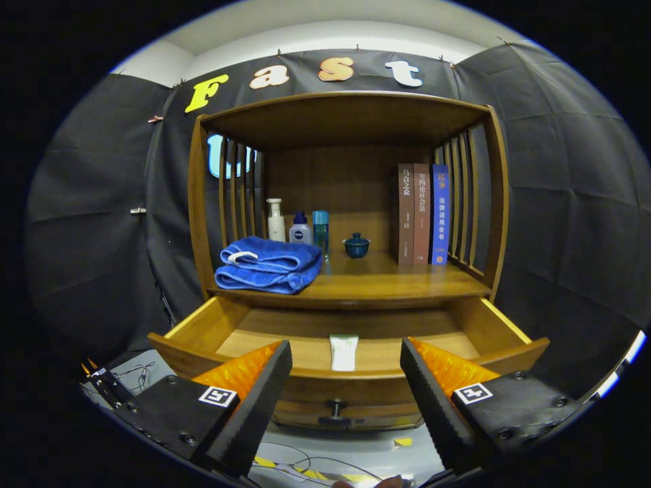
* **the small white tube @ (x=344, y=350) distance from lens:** 13.3 in.
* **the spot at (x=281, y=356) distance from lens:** 4.5 in.
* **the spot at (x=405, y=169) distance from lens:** 18.1 in.
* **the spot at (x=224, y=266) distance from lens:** 15.1 in.
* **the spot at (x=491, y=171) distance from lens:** 11.4 in.
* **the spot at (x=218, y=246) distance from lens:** 41.3 in.
